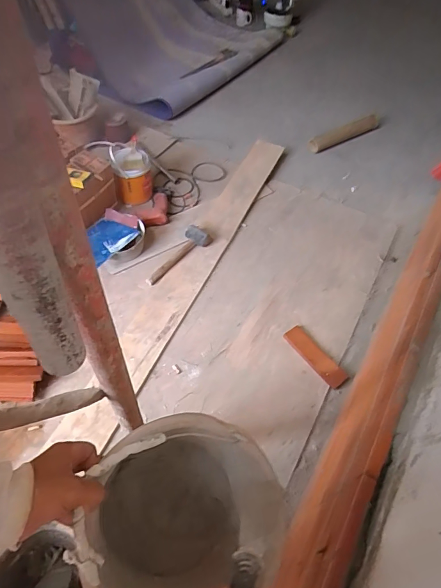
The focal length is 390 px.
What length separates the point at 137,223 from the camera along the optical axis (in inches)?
56.90

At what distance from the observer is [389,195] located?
1684mm

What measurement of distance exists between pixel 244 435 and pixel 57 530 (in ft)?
1.947

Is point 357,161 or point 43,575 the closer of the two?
point 43,575

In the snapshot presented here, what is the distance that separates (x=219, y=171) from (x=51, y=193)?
5.319 feet

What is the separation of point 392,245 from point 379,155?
55.2cm

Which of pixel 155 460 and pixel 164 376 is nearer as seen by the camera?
pixel 155 460

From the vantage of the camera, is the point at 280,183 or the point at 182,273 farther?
the point at 280,183

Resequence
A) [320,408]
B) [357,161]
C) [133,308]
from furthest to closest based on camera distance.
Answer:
1. [357,161]
2. [133,308]
3. [320,408]

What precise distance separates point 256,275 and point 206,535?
0.984 meters

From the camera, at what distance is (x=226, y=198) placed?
5.292 ft

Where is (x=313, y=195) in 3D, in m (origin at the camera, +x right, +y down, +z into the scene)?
(0.409, -0.436, 1.718)

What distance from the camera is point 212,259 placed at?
1464mm

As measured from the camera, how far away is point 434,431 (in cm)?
47.9

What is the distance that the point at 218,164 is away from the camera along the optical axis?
1.882 metres

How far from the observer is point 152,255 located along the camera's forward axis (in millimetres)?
1464

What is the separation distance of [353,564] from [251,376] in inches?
29.02

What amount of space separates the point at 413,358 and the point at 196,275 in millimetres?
888

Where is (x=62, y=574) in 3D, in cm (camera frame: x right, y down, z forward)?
(-34.9, 61.9, 85.0)

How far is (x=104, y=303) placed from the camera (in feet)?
1.291

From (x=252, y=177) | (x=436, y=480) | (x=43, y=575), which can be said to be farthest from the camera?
(x=252, y=177)

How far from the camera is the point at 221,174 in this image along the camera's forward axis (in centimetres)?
179.4

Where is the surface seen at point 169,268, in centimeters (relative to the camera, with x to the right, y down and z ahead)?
(-18.6, -9.5, 143.7)
